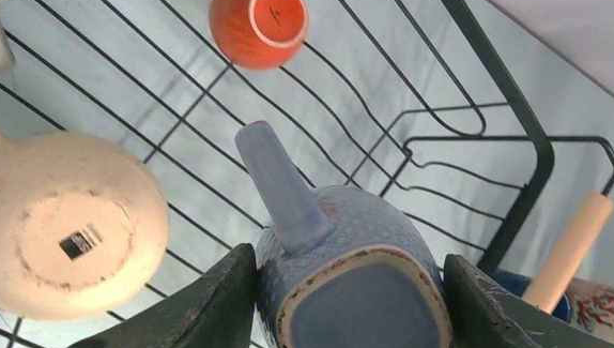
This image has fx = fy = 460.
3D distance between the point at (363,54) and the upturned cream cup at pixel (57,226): 28.4 centimeters.
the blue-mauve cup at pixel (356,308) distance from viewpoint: 10.9 centimeters.
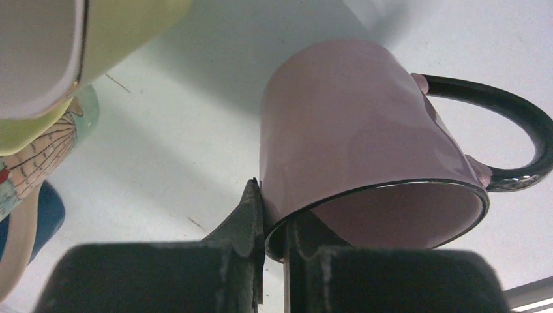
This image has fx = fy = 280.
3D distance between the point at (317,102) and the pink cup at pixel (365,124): 2.2 centimeters.
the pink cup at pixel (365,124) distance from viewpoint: 9.9 centimeters.
